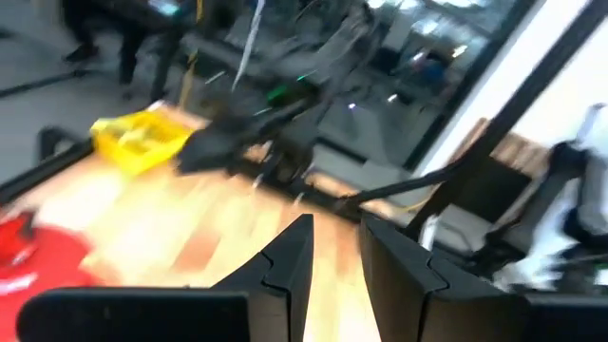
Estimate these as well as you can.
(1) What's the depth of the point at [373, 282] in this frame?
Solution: 0.089 metres.
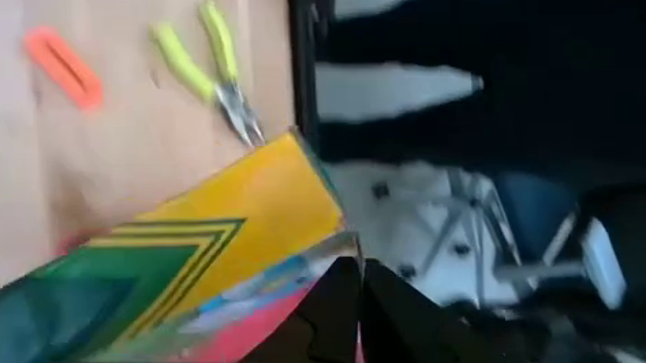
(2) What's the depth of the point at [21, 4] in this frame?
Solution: 0.313 metres.
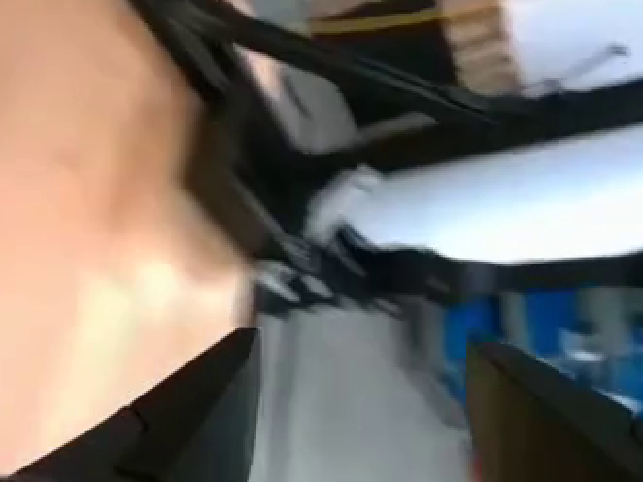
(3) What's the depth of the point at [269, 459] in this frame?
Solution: 2.268 metres.
